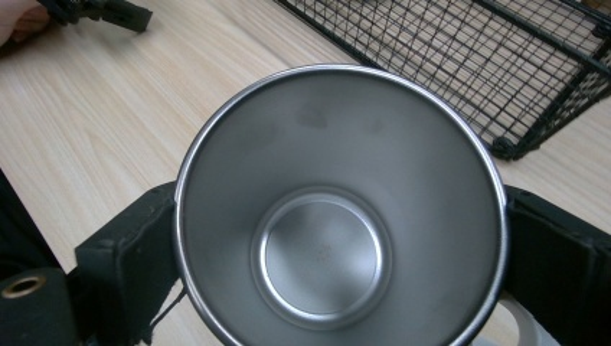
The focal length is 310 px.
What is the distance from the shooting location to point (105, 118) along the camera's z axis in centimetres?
27.2

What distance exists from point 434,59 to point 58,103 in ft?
1.133

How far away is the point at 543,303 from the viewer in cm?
6.8

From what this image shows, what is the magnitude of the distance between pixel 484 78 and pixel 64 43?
404 mm

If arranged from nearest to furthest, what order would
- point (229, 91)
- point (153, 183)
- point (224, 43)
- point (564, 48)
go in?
point (564, 48), point (153, 183), point (229, 91), point (224, 43)

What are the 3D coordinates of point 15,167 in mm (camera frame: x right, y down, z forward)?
(-236, -4, 253)

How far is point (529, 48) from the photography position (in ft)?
0.965

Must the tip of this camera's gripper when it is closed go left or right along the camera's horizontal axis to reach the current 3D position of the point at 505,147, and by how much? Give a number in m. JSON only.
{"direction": "right", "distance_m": 0.149}

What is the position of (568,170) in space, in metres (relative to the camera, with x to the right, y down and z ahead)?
(0.206, -0.001, 0.243)

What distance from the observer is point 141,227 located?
0.064m

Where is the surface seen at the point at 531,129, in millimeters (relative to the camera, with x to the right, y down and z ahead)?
(181, -35, 249)

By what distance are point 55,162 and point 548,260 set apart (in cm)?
31.9

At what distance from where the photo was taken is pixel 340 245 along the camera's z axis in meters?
0.113

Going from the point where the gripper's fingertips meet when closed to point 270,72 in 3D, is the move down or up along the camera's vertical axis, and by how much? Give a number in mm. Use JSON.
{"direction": "up", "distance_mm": 99}

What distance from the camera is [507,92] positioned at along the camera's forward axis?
271 millimetres

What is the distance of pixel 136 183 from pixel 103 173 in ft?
0.101

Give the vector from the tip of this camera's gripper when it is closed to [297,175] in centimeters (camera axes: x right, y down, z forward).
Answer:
(-1.2, -0.6, 0.2)

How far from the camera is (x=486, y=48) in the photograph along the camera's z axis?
295 millimetres

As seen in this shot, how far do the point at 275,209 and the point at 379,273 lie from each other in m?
0.043

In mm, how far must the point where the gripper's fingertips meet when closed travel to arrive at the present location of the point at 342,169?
9

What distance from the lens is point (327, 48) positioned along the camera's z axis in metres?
0.300

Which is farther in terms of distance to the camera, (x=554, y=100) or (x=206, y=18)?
(x=206, y=18)

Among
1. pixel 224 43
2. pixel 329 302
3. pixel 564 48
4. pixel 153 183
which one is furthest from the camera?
pixel 224 43

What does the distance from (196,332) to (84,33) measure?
0.310 metres

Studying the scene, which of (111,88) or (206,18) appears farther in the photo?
(206,18)

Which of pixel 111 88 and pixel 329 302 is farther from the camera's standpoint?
pixel 111 88

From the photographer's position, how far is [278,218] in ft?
0.388
